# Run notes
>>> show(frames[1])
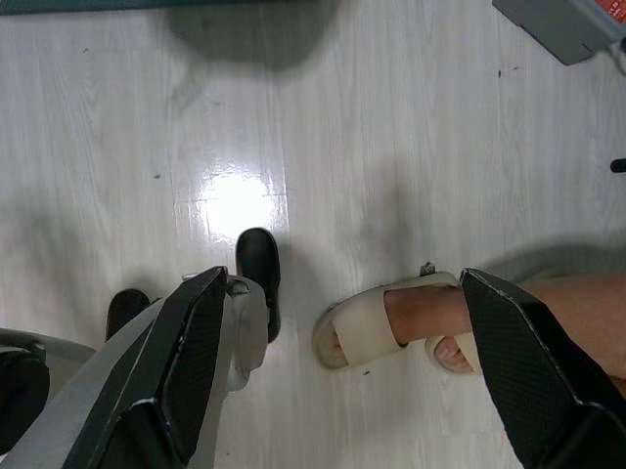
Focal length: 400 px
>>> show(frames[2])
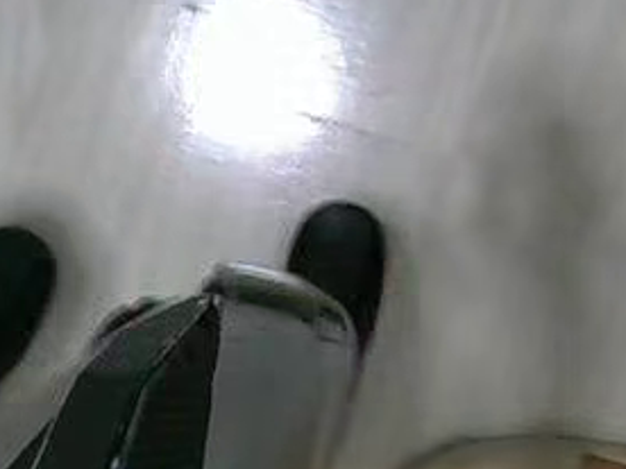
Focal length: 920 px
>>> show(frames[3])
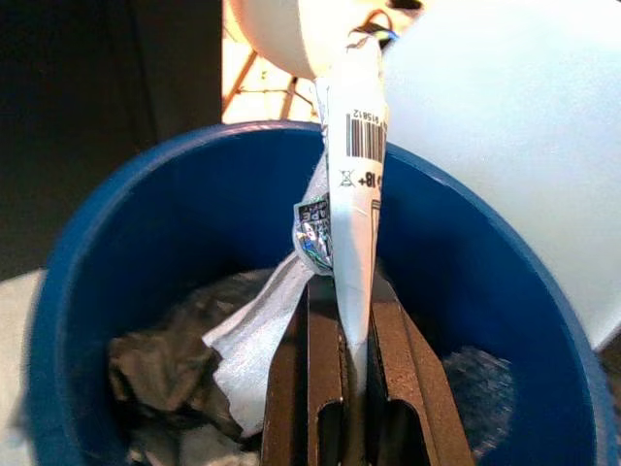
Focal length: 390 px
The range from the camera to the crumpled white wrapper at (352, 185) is 8.0 centimeters.
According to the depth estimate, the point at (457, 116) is 37.7 centimeters from the camera.
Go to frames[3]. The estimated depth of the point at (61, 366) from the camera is 15.6 centimeters.
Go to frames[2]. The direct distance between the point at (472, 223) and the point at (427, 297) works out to 6.2 centimeters.
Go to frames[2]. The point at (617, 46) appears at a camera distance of 62.7 centimeters.
